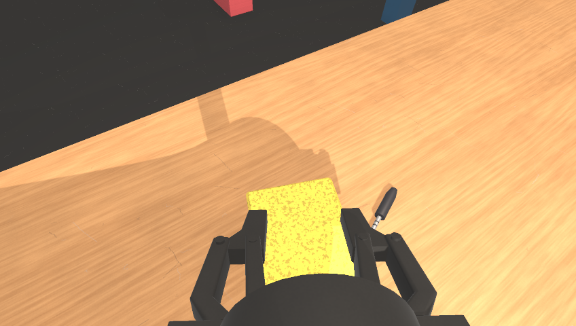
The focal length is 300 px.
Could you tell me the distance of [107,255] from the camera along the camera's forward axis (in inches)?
8.67

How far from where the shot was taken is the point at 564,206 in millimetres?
255

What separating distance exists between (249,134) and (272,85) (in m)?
0.077

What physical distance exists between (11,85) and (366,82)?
6.416 ft

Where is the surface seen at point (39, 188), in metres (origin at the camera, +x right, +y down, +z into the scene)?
(-0.208, 0.021, 0.252)

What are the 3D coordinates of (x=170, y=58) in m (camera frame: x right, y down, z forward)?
(-0.672, -0.602, 1.726)

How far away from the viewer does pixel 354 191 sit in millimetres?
258

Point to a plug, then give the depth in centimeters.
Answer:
(384, 206), 24.1 centimeters

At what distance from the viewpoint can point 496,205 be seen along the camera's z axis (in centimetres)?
25.4

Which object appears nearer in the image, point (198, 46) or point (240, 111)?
point (240, 111)

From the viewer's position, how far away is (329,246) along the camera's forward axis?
191mm

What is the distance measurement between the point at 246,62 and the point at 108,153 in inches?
61.33

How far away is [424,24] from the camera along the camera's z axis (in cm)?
42.6

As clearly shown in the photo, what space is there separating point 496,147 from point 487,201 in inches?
2.70

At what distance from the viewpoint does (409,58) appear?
1.235ft

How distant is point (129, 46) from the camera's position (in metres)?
1.782

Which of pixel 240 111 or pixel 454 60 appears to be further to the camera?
pixel 454 60

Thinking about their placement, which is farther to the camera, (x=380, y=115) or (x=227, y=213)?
(x=380, y=115)

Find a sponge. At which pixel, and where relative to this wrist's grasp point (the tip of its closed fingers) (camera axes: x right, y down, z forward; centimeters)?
[302,229], offset (0.1, 1.5, 3.2)
